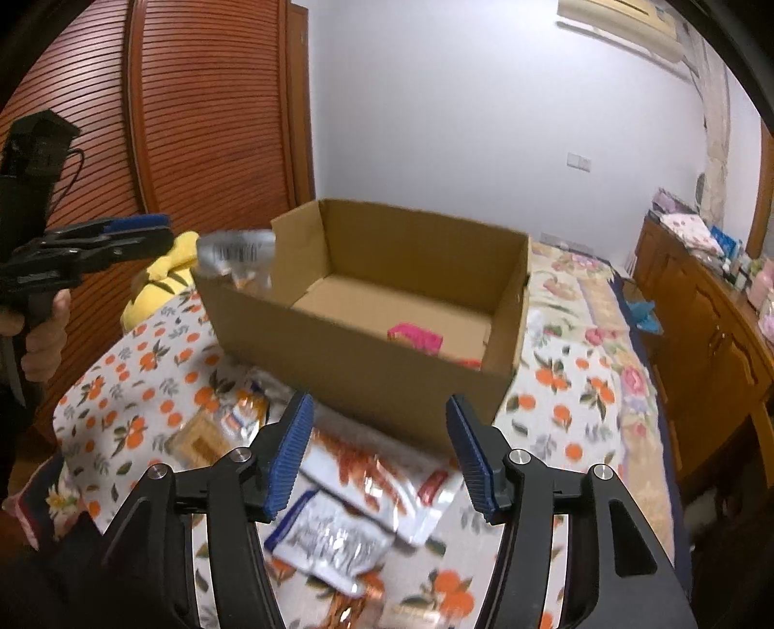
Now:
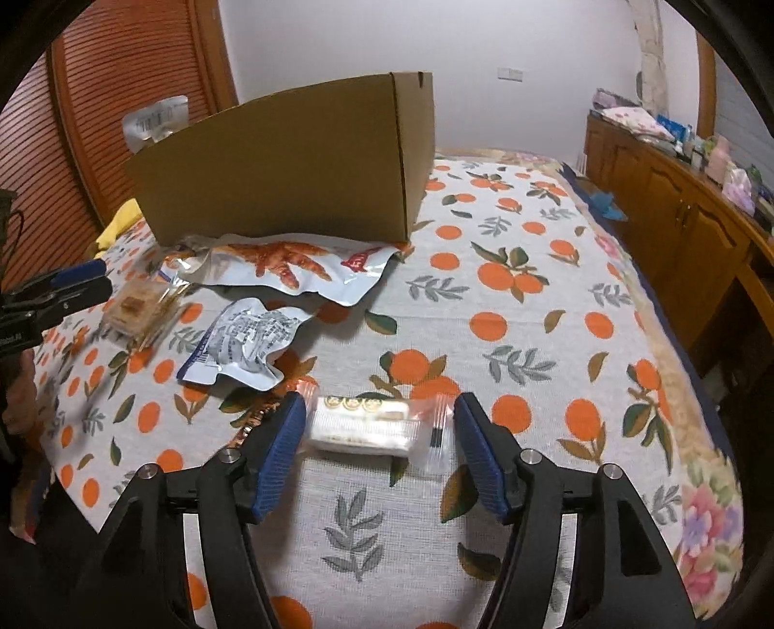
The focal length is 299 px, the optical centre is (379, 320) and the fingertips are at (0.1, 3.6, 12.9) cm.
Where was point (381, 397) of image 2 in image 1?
[423, 602]
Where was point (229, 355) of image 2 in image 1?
[319, 555]
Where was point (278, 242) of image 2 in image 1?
[360, 446]
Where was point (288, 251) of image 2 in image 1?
[371, 466]
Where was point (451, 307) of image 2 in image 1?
[487, 538]
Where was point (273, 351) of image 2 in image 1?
[360, 571]
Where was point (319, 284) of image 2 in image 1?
[398, 519]
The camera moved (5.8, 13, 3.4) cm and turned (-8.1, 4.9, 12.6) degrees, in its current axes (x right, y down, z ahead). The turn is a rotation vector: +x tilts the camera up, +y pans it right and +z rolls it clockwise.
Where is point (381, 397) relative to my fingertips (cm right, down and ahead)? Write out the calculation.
Match in image 1: (423, 602)
Lens distortion: too large to triangulate
Depth by eye ≈ 13.4 cm
Right of the camera = (x − centre x) × depth / focal length = (381 − 379) × 13.4 / 299 = 0.1 cm
Down from the camera = (y − centre y) × depth / focal length = (397 − 320) × 13.4 / 299 = 3.5 cm
Offset = (right, down, depth) − fingertips = (0.1, 3.5, 13.4) − (0.1, 3.6, 12.9) = (0.0, -0.1, 0.5) cm
Is that point where the fingertips would close? maybe
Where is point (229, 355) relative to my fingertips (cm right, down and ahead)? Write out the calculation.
Match in image 1: (319, 555)
Lens distortion: too large to triangulate
Depth by eye ≈ 14.3 cm
Right of the camera ≈ -7.9 cm
Down from the camera ≈ 1.8 cm
Offset = (right, down, depth) − fingertips = (-7.9, 1.8, 14.3) − (0.1, 3.6, 12.9) = (-8.0, -1.8, 1.4) cm
Is that point where the fingertips would close? no
